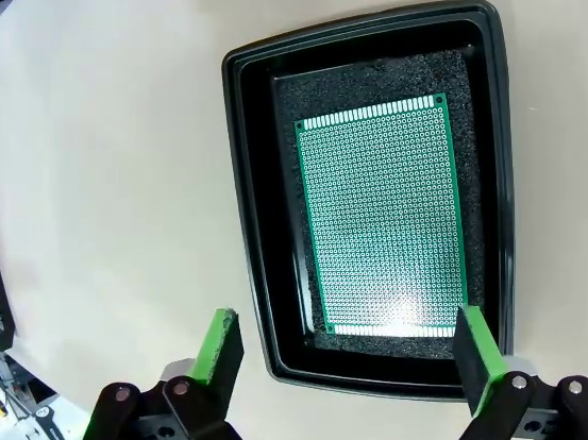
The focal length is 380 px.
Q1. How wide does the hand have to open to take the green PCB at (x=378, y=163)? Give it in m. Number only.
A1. 0.079

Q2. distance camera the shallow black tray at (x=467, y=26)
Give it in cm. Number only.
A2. 14.6

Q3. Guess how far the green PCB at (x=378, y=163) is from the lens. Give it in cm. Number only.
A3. 18.5

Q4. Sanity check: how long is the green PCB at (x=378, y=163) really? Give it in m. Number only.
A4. 0.120

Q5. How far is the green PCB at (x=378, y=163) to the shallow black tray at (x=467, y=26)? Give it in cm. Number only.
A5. 7.8

